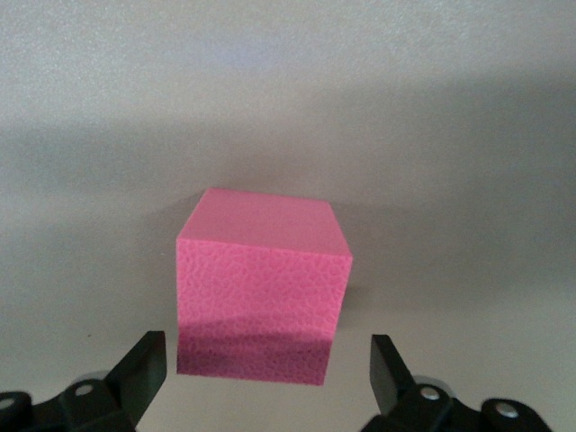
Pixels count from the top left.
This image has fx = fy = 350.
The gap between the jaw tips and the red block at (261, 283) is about 5.6 cm.
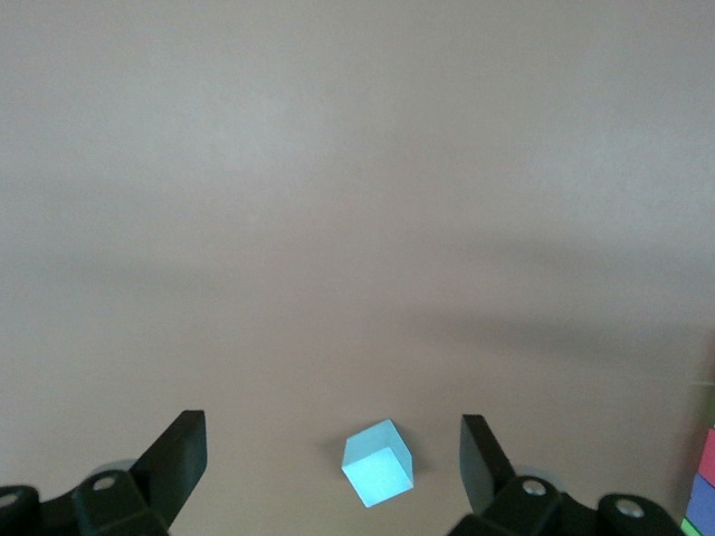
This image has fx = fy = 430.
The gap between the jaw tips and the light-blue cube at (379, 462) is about 35.3 cm.
